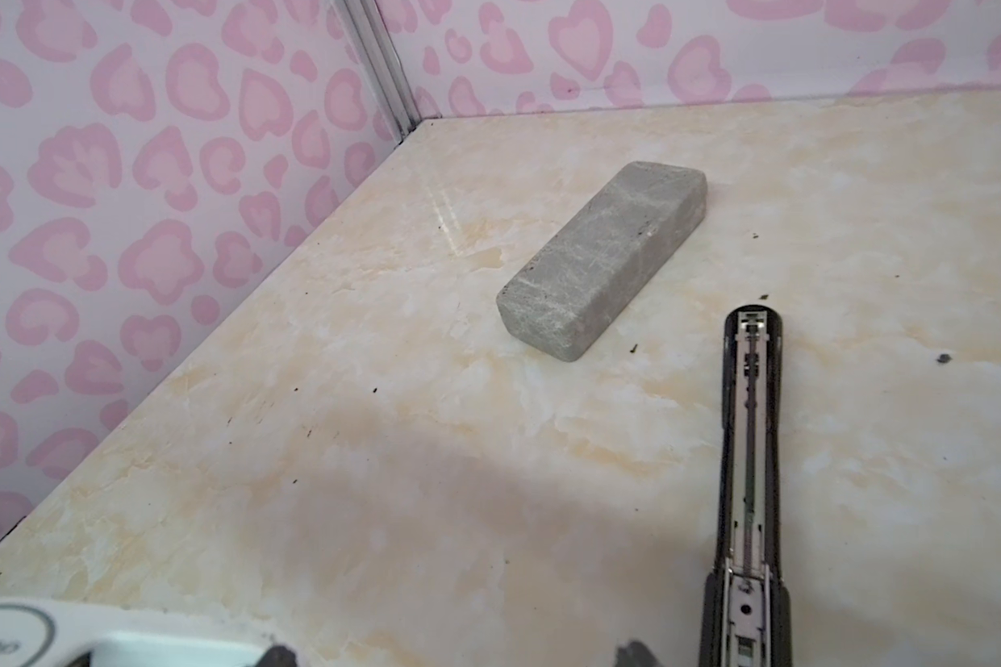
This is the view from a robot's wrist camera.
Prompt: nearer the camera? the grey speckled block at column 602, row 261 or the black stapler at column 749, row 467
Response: The black stapler.

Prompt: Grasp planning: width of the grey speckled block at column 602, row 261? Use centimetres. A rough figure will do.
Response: About 7 cm.

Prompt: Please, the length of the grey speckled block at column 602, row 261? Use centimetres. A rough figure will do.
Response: About 17 cm.

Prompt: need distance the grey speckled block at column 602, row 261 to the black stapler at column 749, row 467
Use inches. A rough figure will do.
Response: About 6 in.

